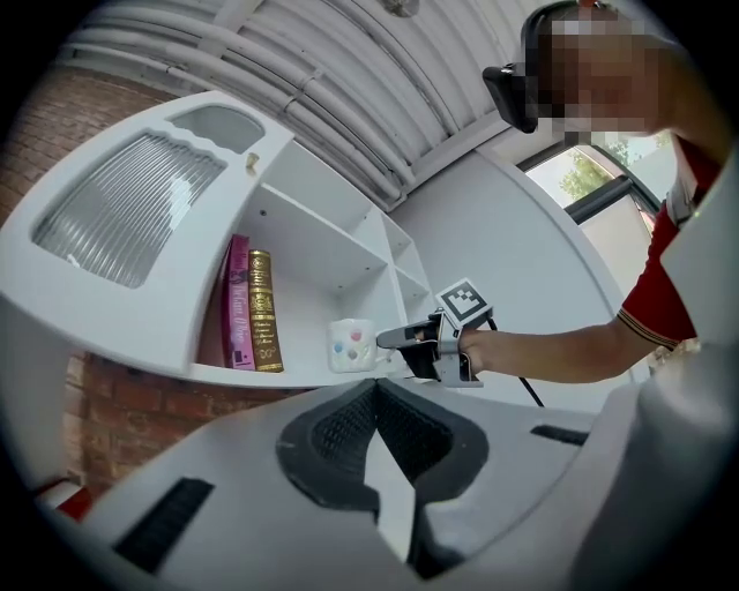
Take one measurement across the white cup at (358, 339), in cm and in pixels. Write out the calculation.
Actual size ≈ 9.0 cm
Endpoints: (357, 319), (361, 371)
Apparent size = sqrt((361 - 357)^2 + (371 - 319)^2) = 52 px
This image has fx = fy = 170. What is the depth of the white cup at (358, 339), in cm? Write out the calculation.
Depth = focal length * actual size / apparent size = 170 * 9.0 / 52 = 29.4 cm
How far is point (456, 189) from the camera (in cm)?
114.6
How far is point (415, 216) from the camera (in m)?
1.353
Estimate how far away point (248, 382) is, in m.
0.146
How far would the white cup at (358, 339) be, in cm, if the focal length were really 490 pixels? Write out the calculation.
Depth = focal length * actual size / apparent size = 490 * 9.0 / 52 = 84.8 cm
